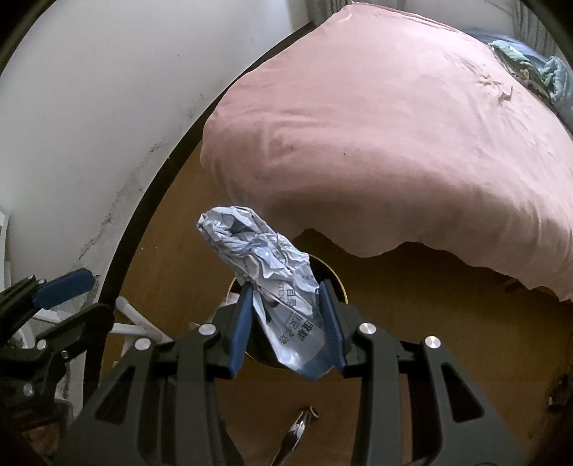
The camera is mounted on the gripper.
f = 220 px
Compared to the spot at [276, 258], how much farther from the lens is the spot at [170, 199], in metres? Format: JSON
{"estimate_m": 0.744}
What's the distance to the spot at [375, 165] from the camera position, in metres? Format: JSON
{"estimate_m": 0.278}
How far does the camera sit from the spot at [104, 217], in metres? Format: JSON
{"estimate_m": 0.648}
